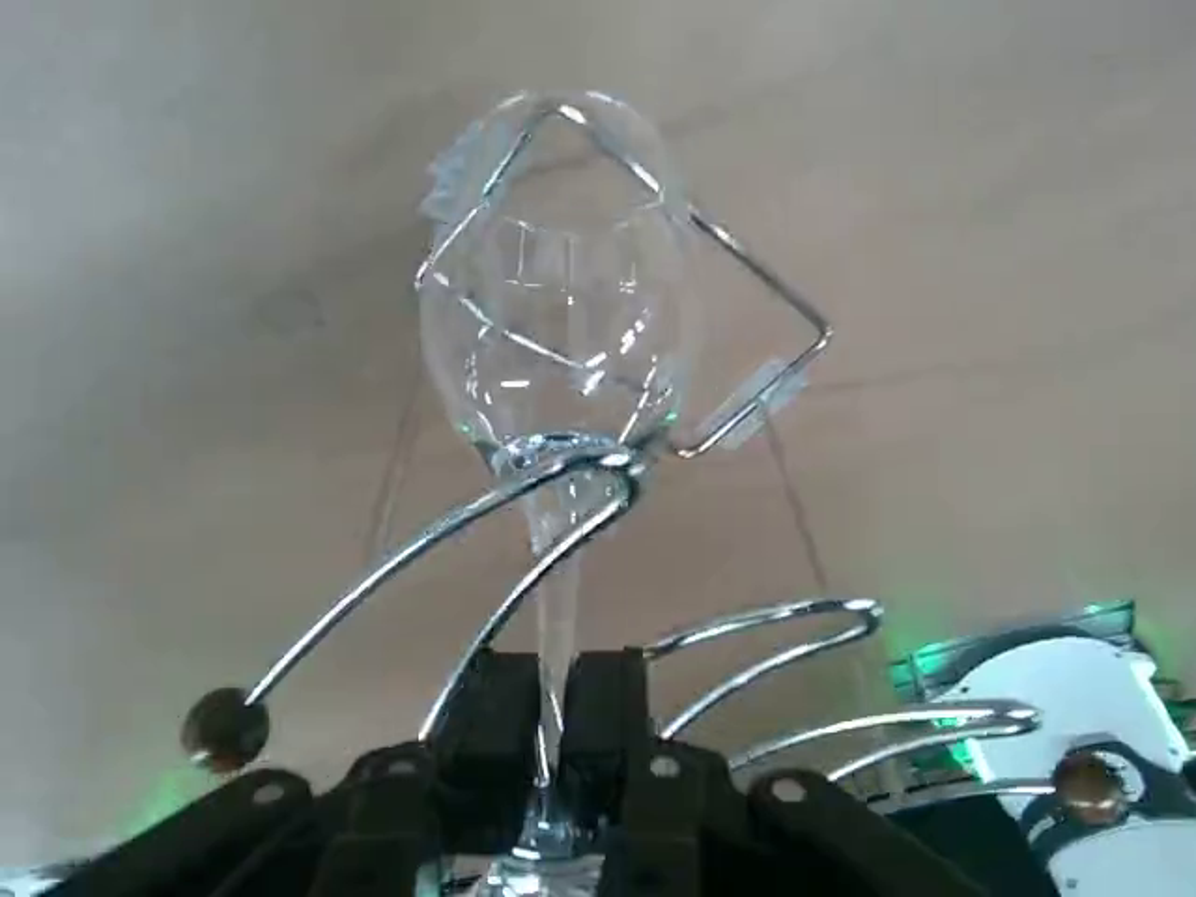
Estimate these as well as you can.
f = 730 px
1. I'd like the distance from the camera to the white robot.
21.5 cm
